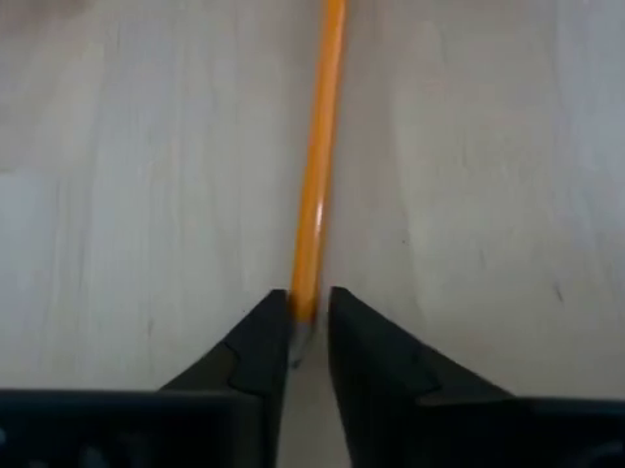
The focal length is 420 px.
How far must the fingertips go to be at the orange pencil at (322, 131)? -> 1.9 in.
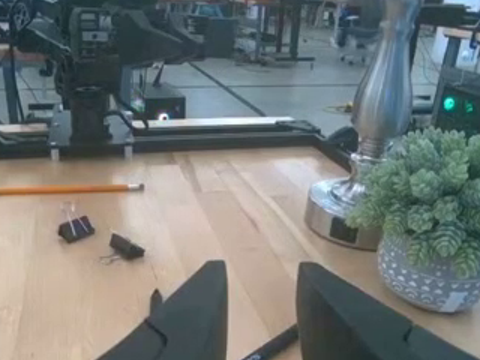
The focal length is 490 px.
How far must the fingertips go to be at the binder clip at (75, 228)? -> 17.0 in.
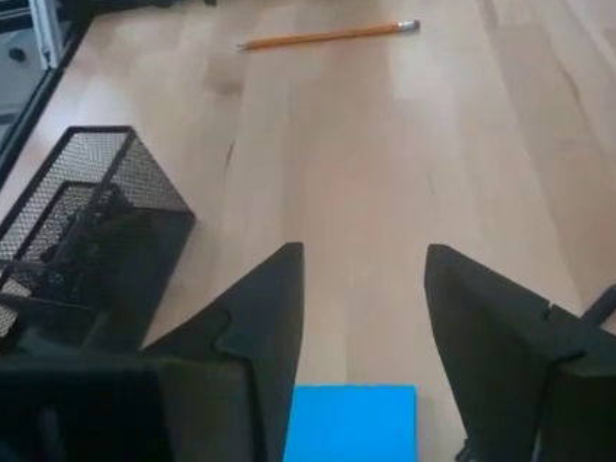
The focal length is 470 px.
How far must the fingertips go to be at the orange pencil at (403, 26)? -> 17.3 in.
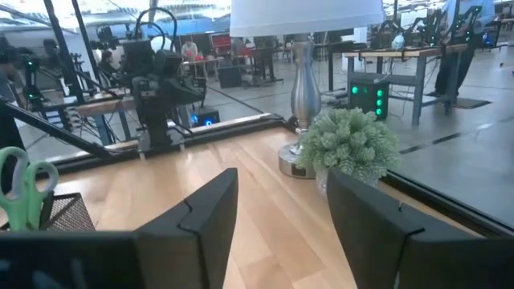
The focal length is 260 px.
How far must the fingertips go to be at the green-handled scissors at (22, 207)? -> 13.5 in.
